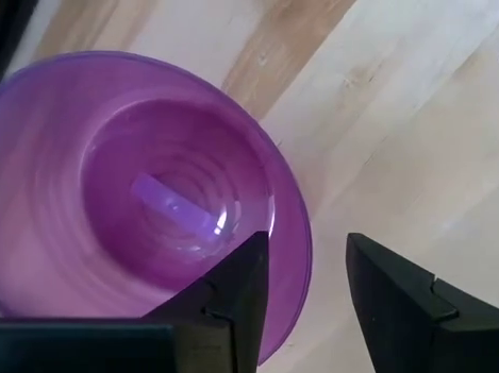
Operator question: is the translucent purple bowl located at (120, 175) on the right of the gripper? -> no
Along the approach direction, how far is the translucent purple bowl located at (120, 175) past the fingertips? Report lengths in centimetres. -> 5.6
